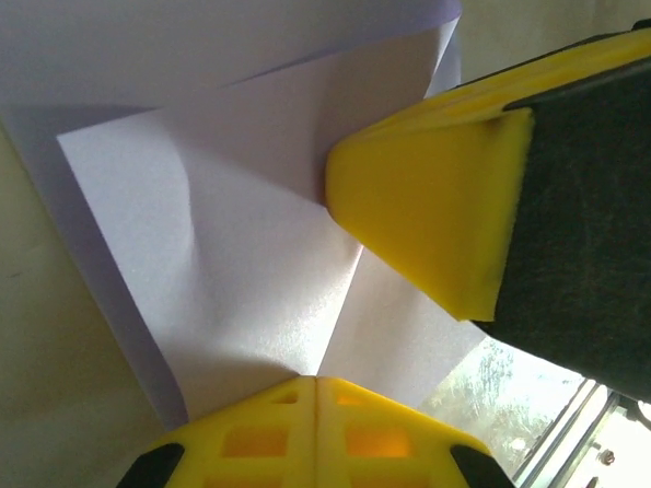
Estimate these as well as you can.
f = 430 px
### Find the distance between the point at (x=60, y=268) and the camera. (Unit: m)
About 0.064 m.

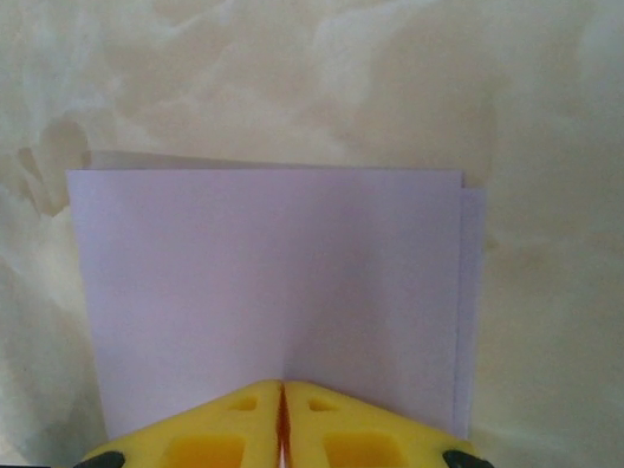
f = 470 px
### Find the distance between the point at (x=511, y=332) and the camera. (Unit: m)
About 0.067 m.

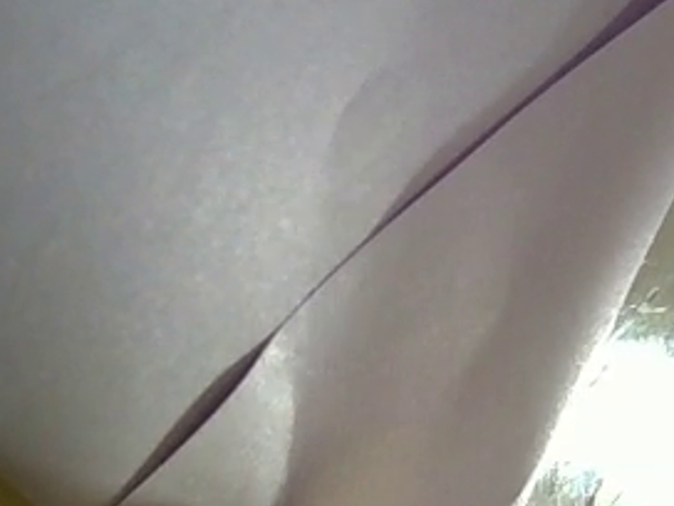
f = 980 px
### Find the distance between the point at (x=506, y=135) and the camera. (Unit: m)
About 0.097 m.

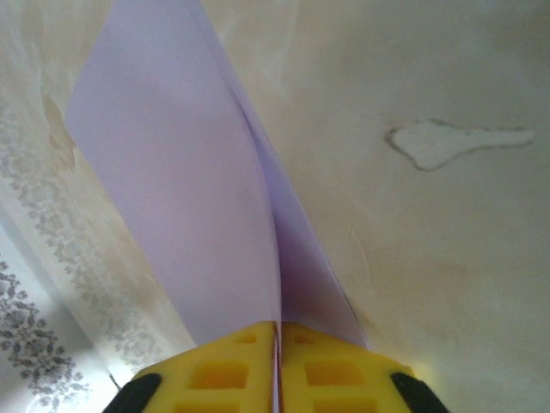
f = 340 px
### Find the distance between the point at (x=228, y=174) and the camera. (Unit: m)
About 0.079 m.

